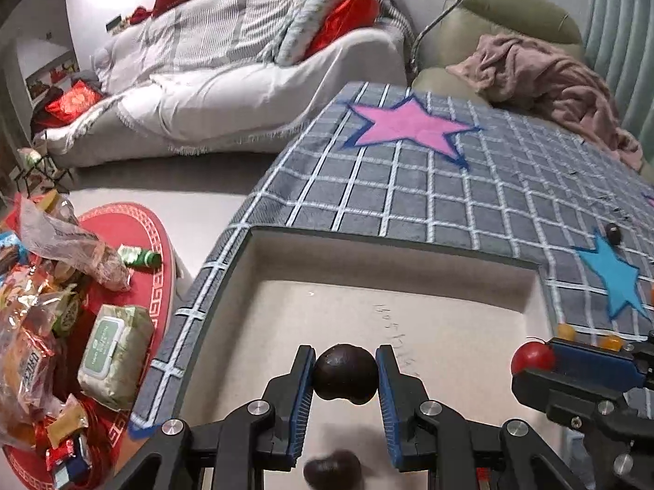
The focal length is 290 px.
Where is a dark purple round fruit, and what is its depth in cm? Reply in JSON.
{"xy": [344, 374], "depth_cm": 10.4}
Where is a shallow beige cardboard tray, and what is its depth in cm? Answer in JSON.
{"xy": [459, 283], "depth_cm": 18.7}
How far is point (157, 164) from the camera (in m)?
1.29
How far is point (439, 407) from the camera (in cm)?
7.7
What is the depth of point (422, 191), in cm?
26.3
